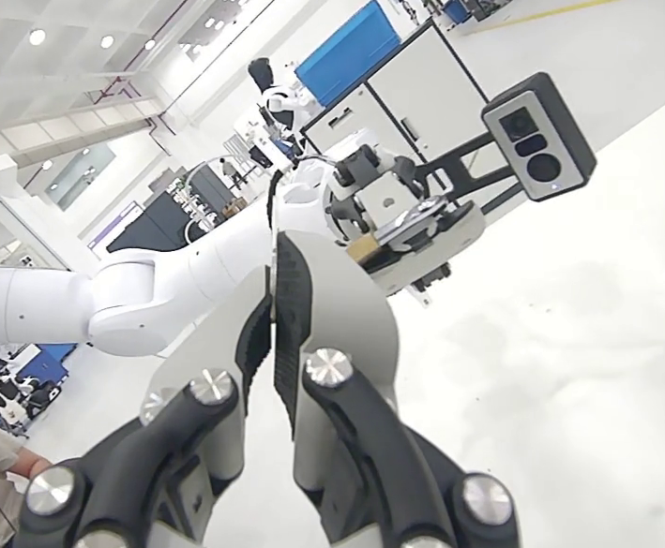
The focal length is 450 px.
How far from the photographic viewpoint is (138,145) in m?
5.209

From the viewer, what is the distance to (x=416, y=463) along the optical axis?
0.243 feet

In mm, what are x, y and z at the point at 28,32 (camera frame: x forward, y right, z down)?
(3741, -2878, -2359)

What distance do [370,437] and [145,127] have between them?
19.732 ft

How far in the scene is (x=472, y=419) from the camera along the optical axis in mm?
416

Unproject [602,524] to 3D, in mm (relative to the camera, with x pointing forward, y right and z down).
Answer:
(286, 156, 144)

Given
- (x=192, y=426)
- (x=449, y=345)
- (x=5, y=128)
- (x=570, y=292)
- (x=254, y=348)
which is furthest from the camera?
(x=5, y=128)

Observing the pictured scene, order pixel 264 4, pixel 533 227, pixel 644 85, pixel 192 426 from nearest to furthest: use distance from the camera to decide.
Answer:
pixel 192 426
pixel 533 227
pixel 644 85
pixel 264 4

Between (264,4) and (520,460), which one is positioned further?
(264,4)

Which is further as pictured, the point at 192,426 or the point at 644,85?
the point at 644,85

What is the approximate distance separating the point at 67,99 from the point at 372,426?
631.7 centimetres

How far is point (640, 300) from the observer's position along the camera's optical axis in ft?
1.288

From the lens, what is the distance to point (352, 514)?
0.258ft

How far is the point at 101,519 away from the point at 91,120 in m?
6.290

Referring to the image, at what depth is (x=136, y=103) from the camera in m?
5.569

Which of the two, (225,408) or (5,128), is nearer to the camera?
(225,408)

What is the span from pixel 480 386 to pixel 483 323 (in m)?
0.087

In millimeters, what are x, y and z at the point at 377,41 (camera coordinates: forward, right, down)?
(1837, 188, -943)

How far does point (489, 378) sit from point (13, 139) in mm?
5478

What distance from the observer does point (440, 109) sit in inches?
76.81

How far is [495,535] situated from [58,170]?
610.2 cm

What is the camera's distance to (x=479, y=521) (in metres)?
0.071

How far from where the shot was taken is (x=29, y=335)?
451 millimetres
